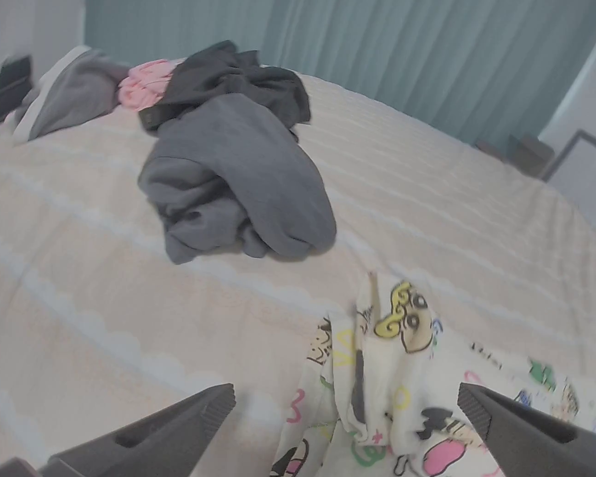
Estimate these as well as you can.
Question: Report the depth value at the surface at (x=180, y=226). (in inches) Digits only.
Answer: 6.7

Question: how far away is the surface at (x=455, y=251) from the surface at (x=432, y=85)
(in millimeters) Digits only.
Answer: 1407

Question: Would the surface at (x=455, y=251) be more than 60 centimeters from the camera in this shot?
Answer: No.

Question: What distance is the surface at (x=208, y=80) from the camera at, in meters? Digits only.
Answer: 0.287

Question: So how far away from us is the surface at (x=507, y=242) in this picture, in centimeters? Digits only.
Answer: 31.8

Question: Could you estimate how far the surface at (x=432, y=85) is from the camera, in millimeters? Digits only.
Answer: 1147

